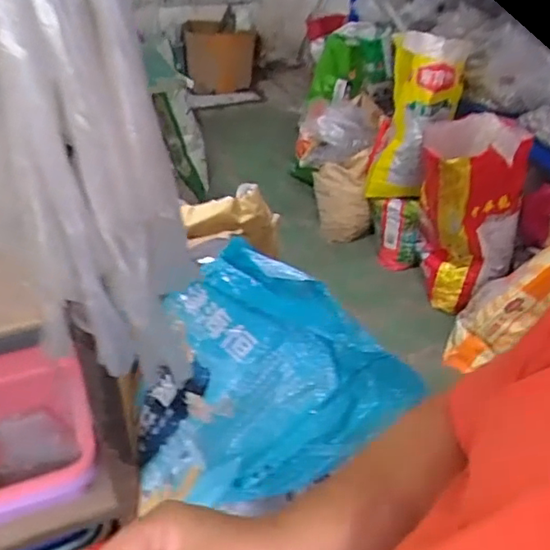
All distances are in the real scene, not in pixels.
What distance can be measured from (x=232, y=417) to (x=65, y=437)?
0.252m

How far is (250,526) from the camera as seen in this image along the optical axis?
0.341 m

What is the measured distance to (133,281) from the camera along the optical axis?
19.23 inches

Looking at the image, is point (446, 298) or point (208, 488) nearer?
point (208, 488)

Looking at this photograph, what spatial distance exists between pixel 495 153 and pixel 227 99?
1.447 metres

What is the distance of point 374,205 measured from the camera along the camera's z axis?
184.3 centimetres

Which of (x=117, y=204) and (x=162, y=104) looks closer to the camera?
(x=117, y=204)

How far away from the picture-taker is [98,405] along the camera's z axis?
0.680 meters

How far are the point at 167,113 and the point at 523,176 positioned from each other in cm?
114.0

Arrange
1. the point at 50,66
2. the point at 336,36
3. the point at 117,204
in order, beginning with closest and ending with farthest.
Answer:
1. the point at 50,66
2. the point at 117,204
3. the point at 336,36

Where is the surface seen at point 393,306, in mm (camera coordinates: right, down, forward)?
(378, 101, 1848)

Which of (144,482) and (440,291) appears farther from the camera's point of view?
(440,291)

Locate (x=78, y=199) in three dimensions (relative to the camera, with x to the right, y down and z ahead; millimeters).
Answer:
(-149, -57, 441)

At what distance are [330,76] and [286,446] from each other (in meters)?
1.381

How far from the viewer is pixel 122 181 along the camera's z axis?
43.1 centimetres

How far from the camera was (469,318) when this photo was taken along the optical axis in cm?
160.5

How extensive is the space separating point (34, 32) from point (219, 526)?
1.048 ft

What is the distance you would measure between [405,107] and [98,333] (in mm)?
1296

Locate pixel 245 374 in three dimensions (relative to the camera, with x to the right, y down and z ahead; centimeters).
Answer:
(-4.1, 13.6, 79.3)

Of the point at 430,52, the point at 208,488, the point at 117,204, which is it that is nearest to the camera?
the point at 117,204

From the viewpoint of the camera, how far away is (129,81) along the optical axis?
42.3 centimetres

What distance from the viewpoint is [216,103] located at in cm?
258.5

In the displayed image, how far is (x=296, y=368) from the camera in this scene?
0.793 m
